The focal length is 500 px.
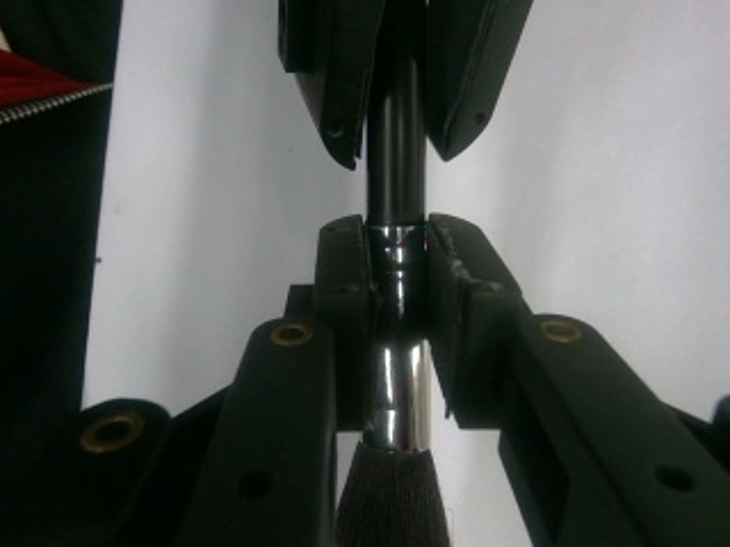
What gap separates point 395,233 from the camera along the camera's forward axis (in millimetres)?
92

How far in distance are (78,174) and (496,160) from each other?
15.2cm

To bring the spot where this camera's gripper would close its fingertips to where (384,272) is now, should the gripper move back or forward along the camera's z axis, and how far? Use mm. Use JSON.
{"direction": "back", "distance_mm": 19}

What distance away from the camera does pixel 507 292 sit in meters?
0.075

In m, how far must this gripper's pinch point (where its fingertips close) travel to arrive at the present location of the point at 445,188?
0.074

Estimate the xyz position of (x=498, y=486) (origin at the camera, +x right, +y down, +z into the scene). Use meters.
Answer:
(0.046, 0.074, 0.171)

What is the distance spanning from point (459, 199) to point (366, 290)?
10.7 centimetres

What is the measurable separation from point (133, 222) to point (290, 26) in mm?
125

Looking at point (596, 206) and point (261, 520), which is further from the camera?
point (596, 206)

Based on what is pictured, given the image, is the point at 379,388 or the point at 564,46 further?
the point at 564,46

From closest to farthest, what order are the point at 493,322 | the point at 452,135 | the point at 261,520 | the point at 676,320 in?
the point at 261,520, the point at 493,322, the point at 452,135, the point at 676,320

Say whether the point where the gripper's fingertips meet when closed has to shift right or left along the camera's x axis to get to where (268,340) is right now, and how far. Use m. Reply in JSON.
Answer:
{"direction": "left", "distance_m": 0.022}

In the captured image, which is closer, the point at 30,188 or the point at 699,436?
the point at 699,436

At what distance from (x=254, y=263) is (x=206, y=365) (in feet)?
0.134

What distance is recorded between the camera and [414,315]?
9.4cm

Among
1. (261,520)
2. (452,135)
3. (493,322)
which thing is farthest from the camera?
(452,135)

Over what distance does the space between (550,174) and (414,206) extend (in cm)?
9.9

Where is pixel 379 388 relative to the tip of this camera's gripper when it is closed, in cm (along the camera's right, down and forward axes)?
(-0.5, 1.5, -1.8)

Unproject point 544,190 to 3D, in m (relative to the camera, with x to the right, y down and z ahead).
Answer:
(0.062, -0.029, 0.172)

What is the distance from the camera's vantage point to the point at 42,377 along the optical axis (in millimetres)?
178

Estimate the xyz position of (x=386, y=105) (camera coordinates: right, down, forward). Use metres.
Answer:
(0.004, -0.031, 0.090)

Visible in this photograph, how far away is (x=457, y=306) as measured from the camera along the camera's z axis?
77mm

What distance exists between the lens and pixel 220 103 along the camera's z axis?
180 mm

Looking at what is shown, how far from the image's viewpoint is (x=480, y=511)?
0.171 m

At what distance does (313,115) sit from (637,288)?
0.130 m

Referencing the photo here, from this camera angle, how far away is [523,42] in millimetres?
173

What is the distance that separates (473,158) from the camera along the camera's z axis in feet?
0.570
